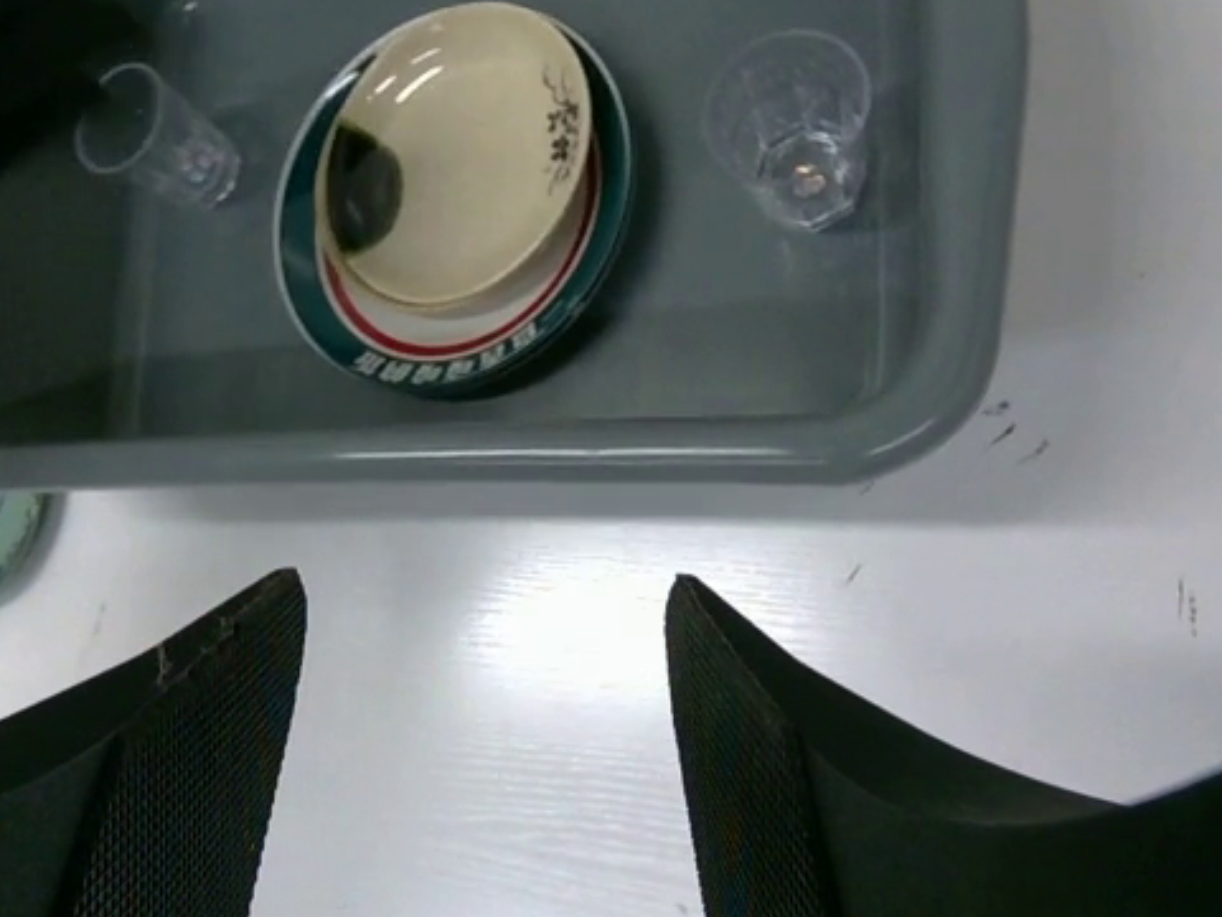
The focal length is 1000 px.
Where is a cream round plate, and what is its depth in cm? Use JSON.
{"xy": [463, 158], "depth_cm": 50.5}
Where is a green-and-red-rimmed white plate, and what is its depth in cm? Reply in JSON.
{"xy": [448, 359], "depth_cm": 48.3}
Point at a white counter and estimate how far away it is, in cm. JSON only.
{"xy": [1111, 626], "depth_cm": 37.5}
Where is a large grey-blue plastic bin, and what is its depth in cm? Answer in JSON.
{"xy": [499, 458], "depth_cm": 33.3}
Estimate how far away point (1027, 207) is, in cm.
41.1
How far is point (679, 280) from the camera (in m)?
0.465
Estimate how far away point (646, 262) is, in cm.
47.3
